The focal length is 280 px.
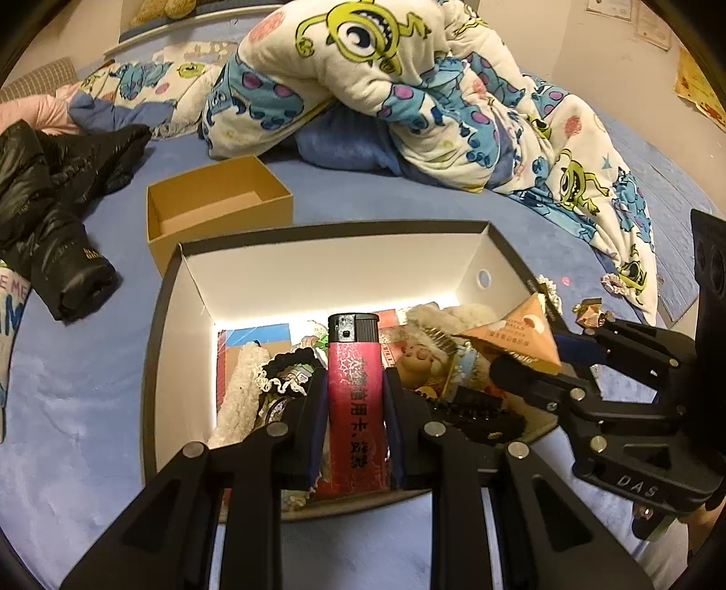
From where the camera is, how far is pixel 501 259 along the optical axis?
0.254m

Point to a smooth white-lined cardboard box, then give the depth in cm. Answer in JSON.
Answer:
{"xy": [326, 268], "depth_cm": 26.0}

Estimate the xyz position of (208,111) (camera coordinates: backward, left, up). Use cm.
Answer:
(-43.3, 31.6, 41.3)

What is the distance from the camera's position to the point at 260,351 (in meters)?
0.240

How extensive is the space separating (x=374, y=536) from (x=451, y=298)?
28.4 cm

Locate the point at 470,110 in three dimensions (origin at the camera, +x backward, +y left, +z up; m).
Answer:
(-0.463, -0.249, 0.422)

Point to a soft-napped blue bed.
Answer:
(80,400)

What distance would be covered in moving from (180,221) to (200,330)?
0.271 meters

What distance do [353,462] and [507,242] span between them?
242mm

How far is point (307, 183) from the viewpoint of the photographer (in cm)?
49.9

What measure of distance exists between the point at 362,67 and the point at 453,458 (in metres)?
0.491

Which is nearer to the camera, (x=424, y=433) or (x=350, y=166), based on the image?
(x=424, y=433)

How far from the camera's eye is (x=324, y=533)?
0.172m

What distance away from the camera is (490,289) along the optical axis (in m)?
0.277

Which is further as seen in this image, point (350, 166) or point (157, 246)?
point (350, 166)

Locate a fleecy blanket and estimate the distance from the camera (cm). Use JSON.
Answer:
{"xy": [408, 90], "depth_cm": 37.8}

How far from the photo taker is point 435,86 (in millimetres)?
423

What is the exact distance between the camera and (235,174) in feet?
1.346

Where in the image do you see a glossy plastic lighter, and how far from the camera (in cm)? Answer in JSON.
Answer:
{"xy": [357, 394], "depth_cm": 10.5}

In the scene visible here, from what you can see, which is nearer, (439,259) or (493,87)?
(439,259)

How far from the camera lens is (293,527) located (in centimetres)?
17.1
